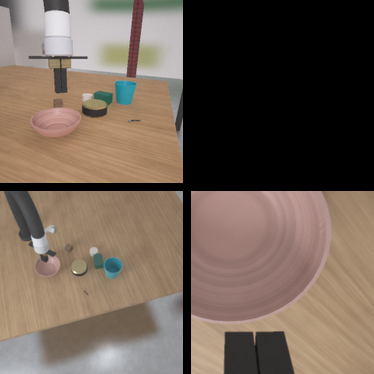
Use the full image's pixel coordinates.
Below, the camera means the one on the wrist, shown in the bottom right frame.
real distance the point at column 310, row 271 to the point at column 310, row 268 = 0.2 cm
farther of the point at column 315, row 289 and the point at column 310, row 271 = The point at column 315, row 289
the point at column 215, row 341 camera depth = 27.3 cm
the bowl at column 228, row 230 camera range = 20.3 cm
the point at column 310, row 268 z-depth = 19.9 cm
the bowl at column 228, row 230–the point at column 215, row 341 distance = 12.4 cm
